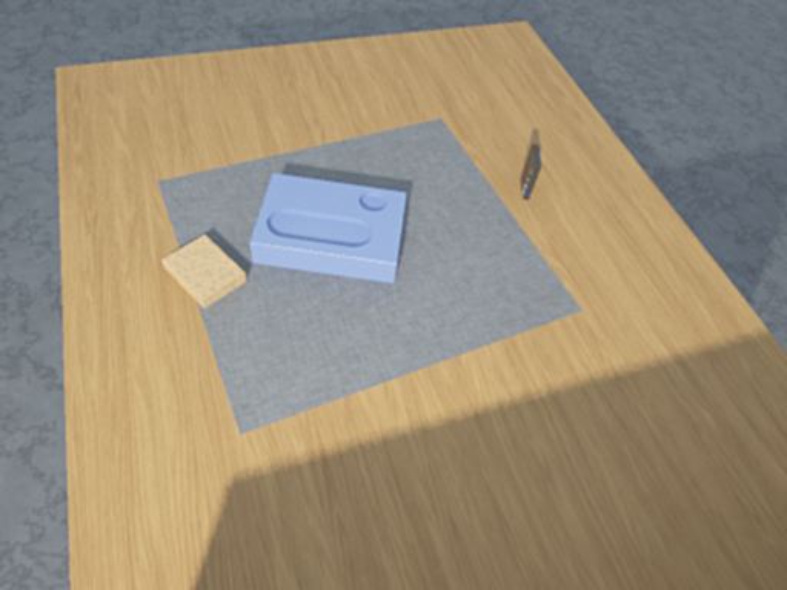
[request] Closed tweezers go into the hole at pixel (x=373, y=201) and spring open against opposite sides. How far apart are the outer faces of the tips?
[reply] Approximately 3.7 cm.
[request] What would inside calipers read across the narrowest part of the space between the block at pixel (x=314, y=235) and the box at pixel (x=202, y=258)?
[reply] Approximately 2.4 cm.
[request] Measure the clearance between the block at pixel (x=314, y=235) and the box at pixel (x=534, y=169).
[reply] Approximately 17.8 cm.
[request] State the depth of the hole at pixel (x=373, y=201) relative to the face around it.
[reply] Approximately 1.0 cm.
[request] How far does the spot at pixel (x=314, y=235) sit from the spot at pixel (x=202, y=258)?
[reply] Approximately 13.9 cm.
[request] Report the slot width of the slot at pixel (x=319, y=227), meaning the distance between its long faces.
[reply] Approximately 4.9 cm.
